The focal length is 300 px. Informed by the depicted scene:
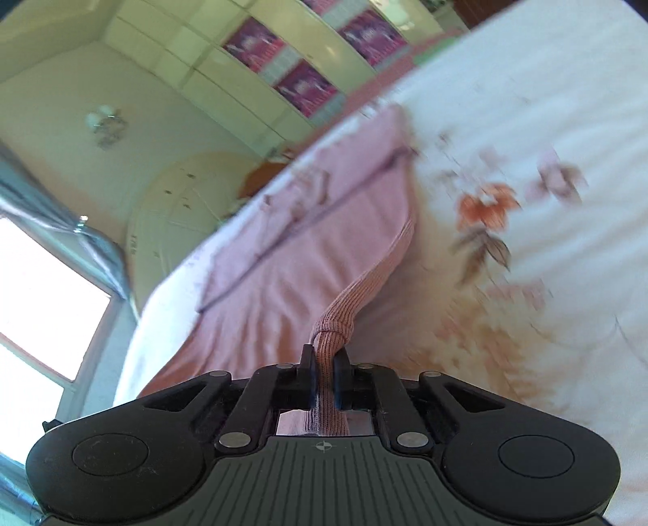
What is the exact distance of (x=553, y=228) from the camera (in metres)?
0.165

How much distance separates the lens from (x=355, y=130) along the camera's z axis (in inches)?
21.49

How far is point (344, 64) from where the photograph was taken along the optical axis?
81.72 inches

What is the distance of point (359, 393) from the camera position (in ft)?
0.305

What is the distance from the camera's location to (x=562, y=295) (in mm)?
142

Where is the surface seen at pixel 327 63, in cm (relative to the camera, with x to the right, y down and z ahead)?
(2.4, -182.2, 207.4)

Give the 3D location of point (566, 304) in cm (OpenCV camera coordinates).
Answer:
(14.3, 1.5, 13.8)

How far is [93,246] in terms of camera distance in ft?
3.871

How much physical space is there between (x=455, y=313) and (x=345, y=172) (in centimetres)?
32.3

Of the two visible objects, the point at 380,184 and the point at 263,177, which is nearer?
the point at 380,184

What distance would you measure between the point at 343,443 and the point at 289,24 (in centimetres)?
277.2

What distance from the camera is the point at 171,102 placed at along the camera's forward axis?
2.083 m

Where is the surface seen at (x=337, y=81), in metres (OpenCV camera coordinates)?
(0.111, -1.697, 2.189)

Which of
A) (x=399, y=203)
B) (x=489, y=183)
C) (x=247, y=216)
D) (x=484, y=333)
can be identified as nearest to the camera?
(x=484, y=333)

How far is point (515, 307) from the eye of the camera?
0.165 m

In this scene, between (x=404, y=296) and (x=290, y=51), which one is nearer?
(x=404, y=296)

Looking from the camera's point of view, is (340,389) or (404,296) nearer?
(340,389)

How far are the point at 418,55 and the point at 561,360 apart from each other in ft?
6.327

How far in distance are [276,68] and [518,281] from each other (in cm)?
271.8

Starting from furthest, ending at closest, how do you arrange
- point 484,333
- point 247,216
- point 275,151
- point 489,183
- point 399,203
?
point 275,151, point 247,216, point 399,203, point 489,183, point 484,333

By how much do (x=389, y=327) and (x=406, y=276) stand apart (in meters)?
0.048

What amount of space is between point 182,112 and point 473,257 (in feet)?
9.099

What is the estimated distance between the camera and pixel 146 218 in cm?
150.7
